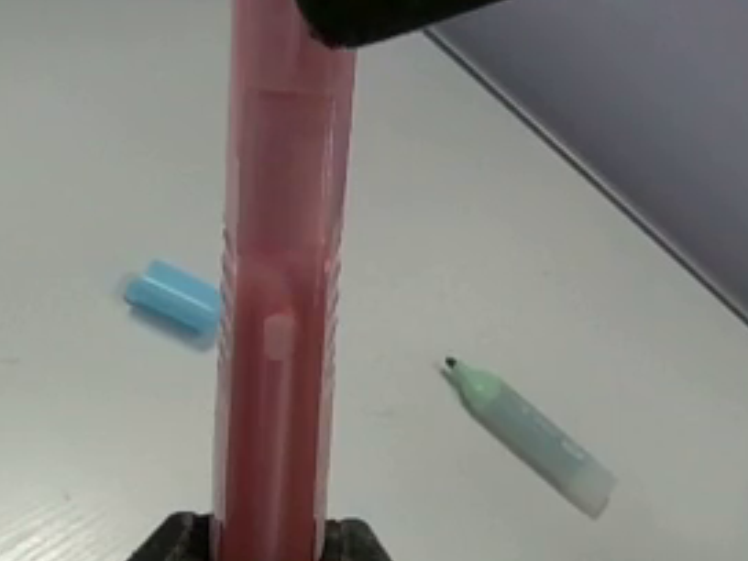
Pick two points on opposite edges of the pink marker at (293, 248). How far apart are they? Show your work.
Physical size ≈ 1.2 cm
Opposite edges: (228, 246), (338, 250)
Size in the image = √((338 − 228)² + (250 − 246)²) = 110 px
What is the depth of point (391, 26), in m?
0.09
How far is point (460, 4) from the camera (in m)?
0.09
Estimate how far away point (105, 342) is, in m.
0.47
